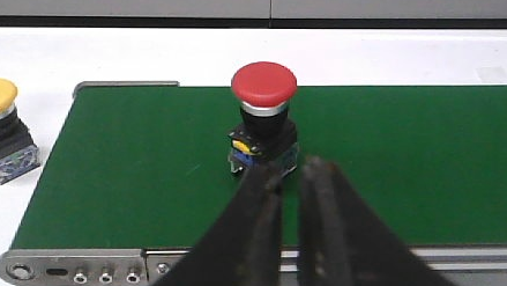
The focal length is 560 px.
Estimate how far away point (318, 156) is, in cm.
38.1
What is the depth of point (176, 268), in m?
0.076
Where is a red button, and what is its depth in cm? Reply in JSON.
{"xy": [262, 83], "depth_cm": 33.2}
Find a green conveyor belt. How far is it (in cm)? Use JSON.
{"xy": [457, 165], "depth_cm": 37.8}
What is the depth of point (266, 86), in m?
0.330
